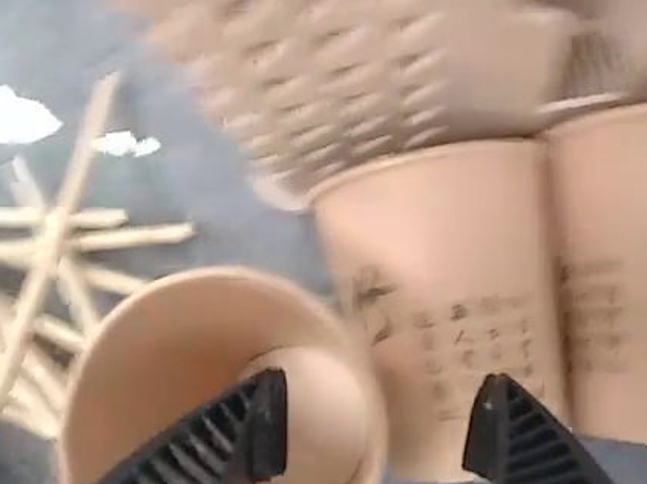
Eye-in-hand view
Tell which is farther away: the spot at pixel [431, 26] or the spot at pixel [534, 438].

The spot at pixel [431, 26].

Please report the distance between the lens and the spot at pixel [397, 480]. Roughly is fine. Spell it out.

Twenty-three centimetres.

Tell me the distance from the viewpoint to the spot at pixel [333, 371]. Roughly is fine. Spell it out.

Twenty-two centimetres.

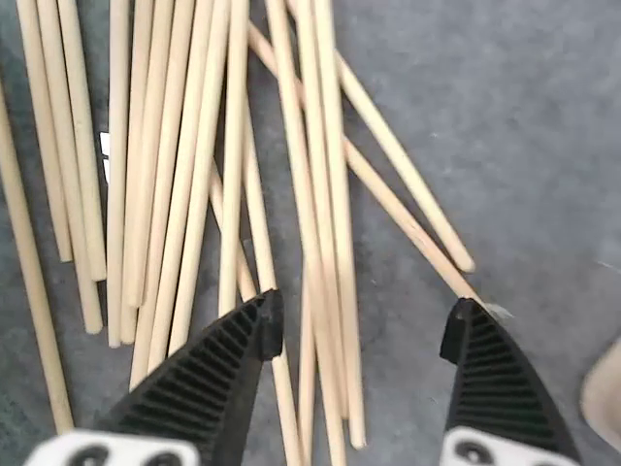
Please report the distance between the lens and the spot at pixel [110, 33]. Roughly is fine. Spell it out.

Fifteen centimetres.

Tell me the distance from the viewpoint to the spot at pixel [278, 217]. Roughly is fine. Spell it out.

Seventeen centimetres.

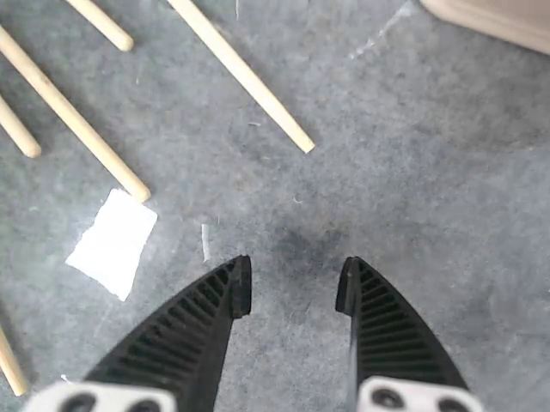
Please report the distance between the lens and the spot at pixel [429, 348]. Roughly is fine. Spell it out.

Eight centimetres.

Tell me the distance from the viewpoint to the spot at pixel [506, 305]. Roughly is fine. Spell it out.

Fourteen centimetres.

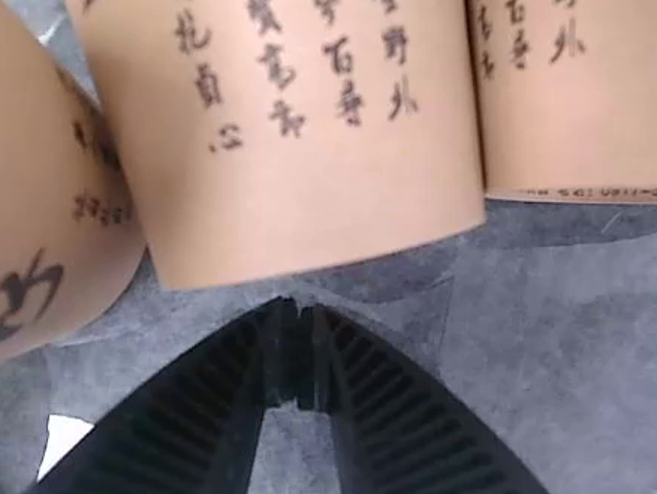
Please report the distance between the lens and the spot at pixel [379, 460]. Roughly is fine. Spell it out.

Nine centimetres.

Tell me the distance from the viewpoint to the spot at pixel [162, 361]. Roughly is fine. Spell it out.

Fourteen centimetres.

